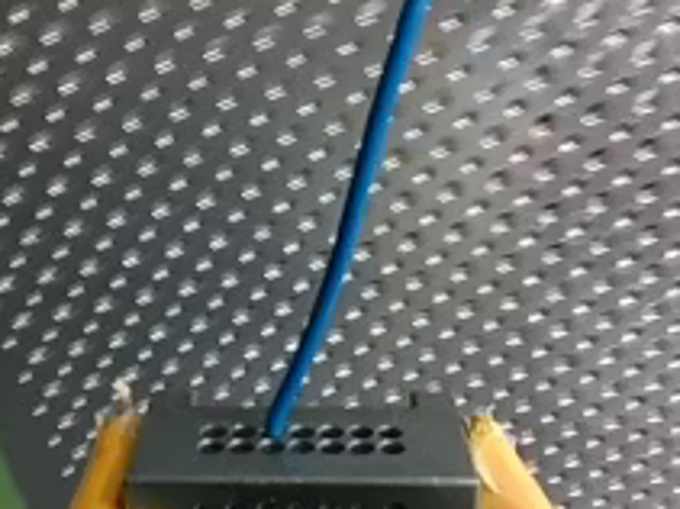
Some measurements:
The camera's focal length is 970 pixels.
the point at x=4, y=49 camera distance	38 centimetres
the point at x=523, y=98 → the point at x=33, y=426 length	28 centimetres
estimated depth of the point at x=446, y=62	39 centimetres
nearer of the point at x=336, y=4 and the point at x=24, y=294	the point at x=336, y=4
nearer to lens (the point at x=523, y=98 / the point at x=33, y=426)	the point at x=523, y=98
